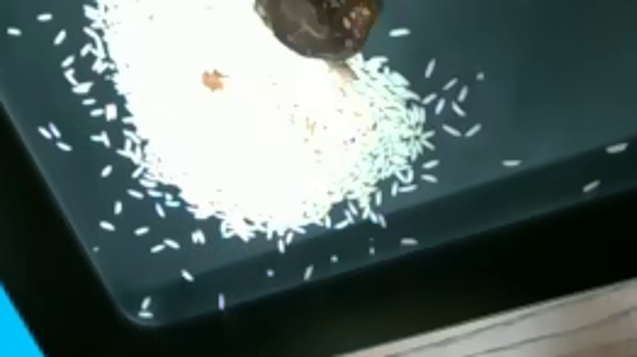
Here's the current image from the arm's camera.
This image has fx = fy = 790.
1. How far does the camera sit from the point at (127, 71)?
298 mm
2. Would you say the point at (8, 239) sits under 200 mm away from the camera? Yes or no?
no
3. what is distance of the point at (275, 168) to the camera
303 mm
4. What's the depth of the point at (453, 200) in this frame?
297 mm
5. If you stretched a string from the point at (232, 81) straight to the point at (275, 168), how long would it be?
38 mm
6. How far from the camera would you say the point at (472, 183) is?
292 mm
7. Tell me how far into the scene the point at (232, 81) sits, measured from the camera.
291 mm
